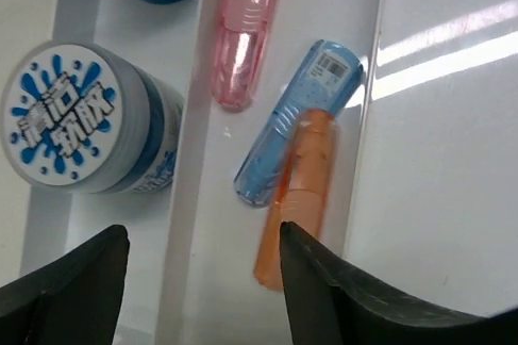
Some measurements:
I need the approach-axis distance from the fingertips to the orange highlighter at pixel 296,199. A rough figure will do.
Along where the gripper points, the separation between its tips and the orange highlighter at pixel 296,199 is 4 centimetres.
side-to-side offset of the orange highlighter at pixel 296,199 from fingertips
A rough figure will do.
Centering the tool tip on the orange highlighter at pixel 296,199 calls for a sideways translation of 4 centimetres to the right.
